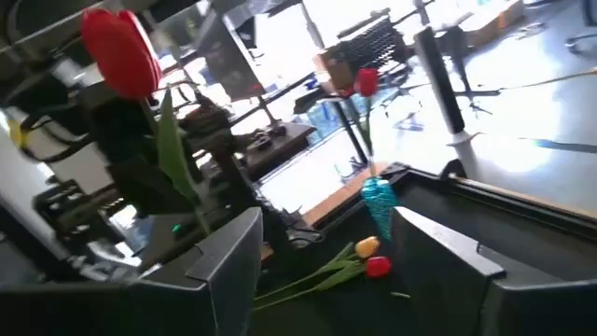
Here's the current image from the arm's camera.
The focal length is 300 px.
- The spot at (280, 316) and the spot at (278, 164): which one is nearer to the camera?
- The spot at (280, 316).
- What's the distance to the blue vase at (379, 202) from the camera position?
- Approx. 22.7 inches.
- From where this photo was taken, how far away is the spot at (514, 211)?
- Approx. 20.5 inches.
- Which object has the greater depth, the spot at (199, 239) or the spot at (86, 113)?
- The spot at (199, 239).
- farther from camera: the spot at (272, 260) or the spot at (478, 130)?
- The spot at (478, 130).
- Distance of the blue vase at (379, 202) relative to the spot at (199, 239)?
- Approx. 27.5 inches.
